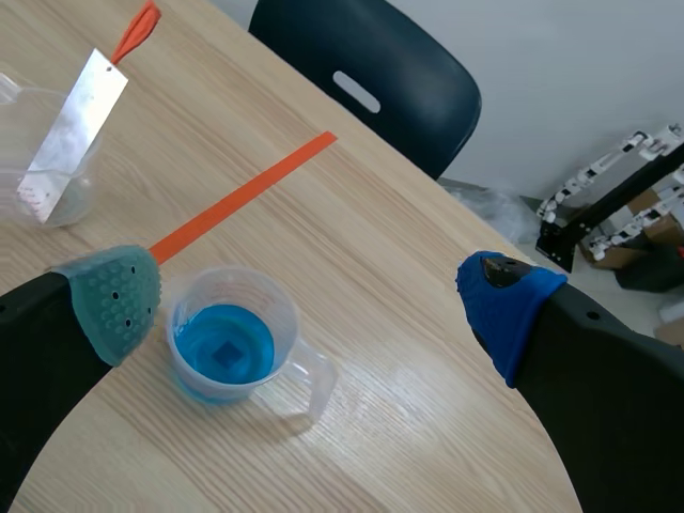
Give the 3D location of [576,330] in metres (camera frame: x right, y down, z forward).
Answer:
(0.044, 0.015, 0.080)

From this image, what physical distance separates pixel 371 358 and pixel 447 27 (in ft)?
3.540

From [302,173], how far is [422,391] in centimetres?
28.8

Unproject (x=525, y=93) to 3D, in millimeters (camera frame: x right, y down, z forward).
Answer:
(583, -531, 1370)

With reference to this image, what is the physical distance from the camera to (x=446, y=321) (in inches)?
19.03

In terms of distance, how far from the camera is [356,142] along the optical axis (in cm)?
58.9

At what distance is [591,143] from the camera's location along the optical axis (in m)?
1.586

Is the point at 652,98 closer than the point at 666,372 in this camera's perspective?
No

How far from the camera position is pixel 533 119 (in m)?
1.467

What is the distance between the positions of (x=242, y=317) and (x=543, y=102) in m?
1.410

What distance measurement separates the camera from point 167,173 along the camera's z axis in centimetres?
44.3

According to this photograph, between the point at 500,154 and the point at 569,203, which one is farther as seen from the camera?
the point at 569,203

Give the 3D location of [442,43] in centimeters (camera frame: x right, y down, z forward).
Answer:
(27.3, -61.1, 120.1)

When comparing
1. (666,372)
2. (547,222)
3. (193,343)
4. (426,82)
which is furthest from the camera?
(547,222)

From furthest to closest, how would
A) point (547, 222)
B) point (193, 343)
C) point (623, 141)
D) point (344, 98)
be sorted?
1. point (547, 222)
2. point (623, 141)
3. point (344, 98)
4. point (193, 343)

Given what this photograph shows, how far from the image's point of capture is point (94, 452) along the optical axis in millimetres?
296

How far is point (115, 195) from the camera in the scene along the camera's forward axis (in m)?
0.407

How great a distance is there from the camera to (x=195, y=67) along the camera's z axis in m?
0.545

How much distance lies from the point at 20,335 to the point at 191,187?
39.7cm

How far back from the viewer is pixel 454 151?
689mm

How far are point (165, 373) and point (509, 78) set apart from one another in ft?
4.426

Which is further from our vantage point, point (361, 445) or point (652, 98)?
point (652, 98)

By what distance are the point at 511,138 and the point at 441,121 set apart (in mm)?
989
